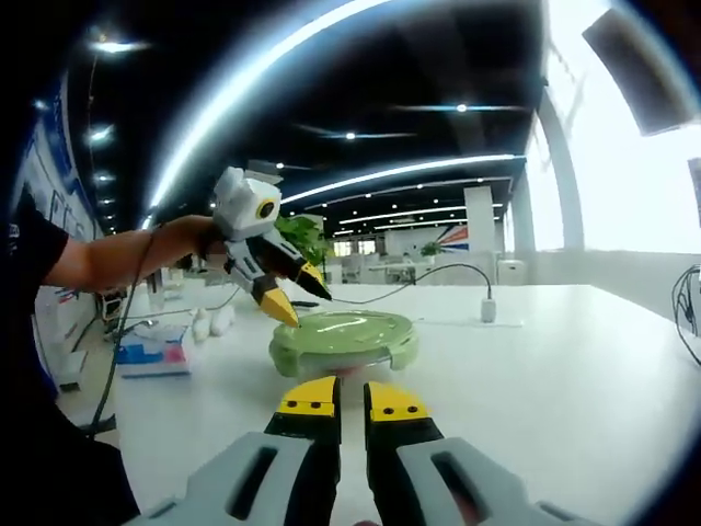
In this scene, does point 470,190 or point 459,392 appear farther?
point 470,190

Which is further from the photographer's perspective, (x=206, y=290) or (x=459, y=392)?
(x=206, y=290)

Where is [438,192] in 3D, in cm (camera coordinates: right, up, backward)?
(178.7, 181.0, -504.7)

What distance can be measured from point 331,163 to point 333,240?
1.923m

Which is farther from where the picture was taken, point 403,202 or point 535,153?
point 403,202

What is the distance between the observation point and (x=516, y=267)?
2.505 meters

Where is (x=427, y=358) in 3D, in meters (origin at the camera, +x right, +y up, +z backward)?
(0.097, -0.135, -0.320)

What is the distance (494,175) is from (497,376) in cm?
518.7

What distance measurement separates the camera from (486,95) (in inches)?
80.27

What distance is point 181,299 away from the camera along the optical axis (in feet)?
2.794

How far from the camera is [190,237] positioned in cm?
26.0

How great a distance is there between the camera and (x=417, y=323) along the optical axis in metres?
0.501

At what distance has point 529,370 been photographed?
0.225m

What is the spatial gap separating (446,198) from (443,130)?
2420 mm

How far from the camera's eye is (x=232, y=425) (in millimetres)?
162

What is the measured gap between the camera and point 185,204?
4228 millimetres

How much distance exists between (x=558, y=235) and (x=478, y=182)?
9.198ft

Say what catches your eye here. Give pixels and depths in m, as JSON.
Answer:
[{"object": "container", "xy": [343, 342], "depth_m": 0.223}, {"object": "white worktop", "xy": [548, 362], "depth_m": 0.230}]
